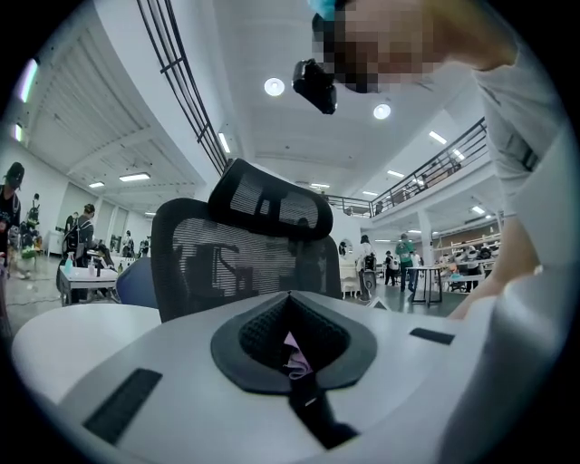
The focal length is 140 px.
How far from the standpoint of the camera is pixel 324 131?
4.339 meters

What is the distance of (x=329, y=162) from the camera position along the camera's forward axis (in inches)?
229.61

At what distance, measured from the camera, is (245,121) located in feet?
12.260

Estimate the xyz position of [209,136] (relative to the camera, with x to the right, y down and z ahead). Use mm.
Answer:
(-1602, -1898, 2263)

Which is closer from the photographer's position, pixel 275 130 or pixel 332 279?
pixel 332 279

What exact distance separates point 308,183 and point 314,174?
0.835m

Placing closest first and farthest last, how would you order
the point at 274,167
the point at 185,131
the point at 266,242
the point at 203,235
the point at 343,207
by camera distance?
the point at 203,235, the point at 266,242, the point at 185,131, the point at 343,207, the point at 274,167

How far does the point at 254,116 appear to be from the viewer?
394.5 cm

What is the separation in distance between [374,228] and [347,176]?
10.298 ft

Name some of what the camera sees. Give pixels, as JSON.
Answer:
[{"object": "small lilac scrap", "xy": [295, 355]}]

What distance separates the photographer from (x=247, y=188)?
274 millimetres

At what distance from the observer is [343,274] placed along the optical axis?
279.4cm

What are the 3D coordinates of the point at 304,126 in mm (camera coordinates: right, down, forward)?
(589, -3709, 4251)

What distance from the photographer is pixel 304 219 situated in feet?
1.245

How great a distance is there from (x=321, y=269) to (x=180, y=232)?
359mm

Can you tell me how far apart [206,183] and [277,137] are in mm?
3932

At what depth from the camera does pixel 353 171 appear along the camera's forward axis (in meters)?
6.045

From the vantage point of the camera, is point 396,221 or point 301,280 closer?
point 301,280
